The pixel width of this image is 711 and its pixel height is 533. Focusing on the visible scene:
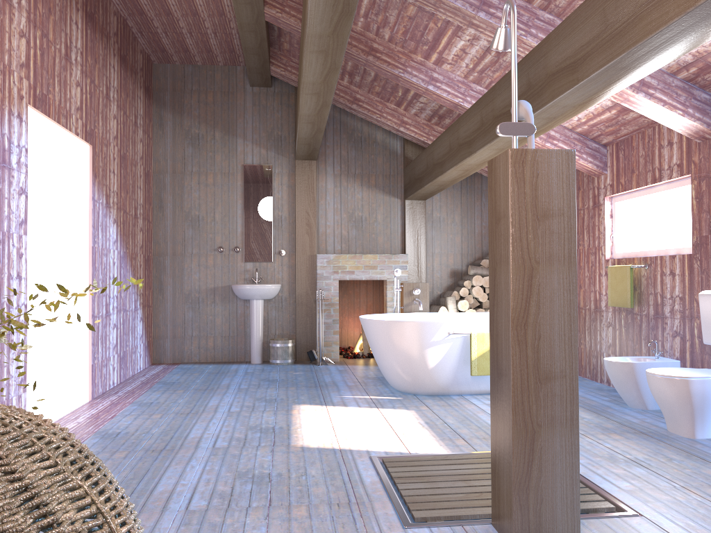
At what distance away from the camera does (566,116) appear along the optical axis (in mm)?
3745

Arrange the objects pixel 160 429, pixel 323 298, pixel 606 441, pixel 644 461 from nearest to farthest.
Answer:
pixel 644 461
pixel 606 441
pixel 160 429
pixel 323 298

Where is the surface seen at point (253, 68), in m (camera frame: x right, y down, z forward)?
(-1.14, -2.23, 6.92)

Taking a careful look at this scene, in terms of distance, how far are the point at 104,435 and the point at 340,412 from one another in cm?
163

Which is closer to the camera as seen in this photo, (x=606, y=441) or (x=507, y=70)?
(x=606, y=441)

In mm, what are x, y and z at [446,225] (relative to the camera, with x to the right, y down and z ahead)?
(1162, -517, 7838)

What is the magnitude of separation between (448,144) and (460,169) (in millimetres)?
282

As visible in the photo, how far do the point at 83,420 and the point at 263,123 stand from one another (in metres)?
4.37

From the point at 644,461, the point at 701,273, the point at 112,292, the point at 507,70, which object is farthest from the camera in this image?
the point at 112,292

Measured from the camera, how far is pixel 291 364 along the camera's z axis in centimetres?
723

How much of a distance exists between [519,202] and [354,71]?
4728 millimetres

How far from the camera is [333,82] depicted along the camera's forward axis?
456 cm

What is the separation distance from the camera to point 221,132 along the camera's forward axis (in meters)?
7.54

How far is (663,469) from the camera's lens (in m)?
3.19

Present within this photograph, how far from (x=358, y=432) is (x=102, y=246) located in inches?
118

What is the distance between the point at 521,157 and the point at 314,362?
213 inches

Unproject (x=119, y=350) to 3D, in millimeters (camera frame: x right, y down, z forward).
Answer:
(-2302, 815, 5995)

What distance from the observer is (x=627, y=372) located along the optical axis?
457 centimetres

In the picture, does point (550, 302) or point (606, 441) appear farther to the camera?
point (606, 441)

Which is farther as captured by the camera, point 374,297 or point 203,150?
point 374,297

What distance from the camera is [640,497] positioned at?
9.14 feet

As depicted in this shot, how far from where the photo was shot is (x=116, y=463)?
132 inches

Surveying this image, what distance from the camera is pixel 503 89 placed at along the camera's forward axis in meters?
4.21
